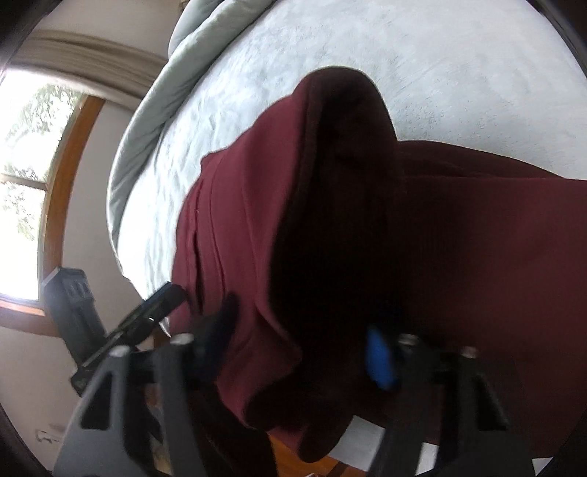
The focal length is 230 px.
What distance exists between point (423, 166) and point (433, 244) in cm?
5.4

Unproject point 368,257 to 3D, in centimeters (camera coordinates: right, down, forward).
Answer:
(3.5, 0.7, 10.4)

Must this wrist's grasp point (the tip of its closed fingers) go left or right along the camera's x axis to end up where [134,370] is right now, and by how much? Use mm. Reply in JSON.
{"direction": "left", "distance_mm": 60}

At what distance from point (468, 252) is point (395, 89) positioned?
160 millimetres

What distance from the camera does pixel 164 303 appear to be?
163 millimetres

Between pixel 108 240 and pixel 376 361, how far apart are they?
142.6cm

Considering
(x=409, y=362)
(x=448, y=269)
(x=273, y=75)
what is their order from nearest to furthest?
1. (x=409, y=362)
2. (x=448, y=269)
3. (x=273, y=75)

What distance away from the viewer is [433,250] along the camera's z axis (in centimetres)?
10.1

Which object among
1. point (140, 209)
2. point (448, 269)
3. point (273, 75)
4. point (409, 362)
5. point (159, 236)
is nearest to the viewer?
point (409, 362)

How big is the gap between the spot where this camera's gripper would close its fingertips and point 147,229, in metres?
0.455

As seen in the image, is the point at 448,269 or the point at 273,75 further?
the point at 273,75

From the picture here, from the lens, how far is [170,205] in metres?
0.376

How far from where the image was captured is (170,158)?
44.1 cm

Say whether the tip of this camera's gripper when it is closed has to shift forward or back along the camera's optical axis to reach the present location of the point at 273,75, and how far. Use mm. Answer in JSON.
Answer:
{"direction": "forward", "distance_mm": 147}

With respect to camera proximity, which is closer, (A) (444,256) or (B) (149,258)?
(A) (444,256)

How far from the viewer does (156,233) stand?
0.392 meters

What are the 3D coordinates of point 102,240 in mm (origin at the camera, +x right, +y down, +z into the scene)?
(-1093, -13, 950)

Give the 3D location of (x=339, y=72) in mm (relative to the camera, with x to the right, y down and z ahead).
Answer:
(16, -60, 62)

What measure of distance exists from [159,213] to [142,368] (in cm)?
42.1

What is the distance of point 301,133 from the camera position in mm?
64

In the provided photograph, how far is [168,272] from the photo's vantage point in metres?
0.333

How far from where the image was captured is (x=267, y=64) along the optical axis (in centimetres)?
29.6

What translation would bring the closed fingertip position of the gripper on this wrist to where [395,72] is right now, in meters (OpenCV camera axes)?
(0.098, -0.202, 0.029)

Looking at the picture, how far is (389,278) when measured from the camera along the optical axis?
10.8 centimetres

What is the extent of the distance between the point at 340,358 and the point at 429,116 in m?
0.184

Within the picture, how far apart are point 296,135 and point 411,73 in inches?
7.36

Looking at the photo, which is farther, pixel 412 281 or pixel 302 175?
pixel 412 281
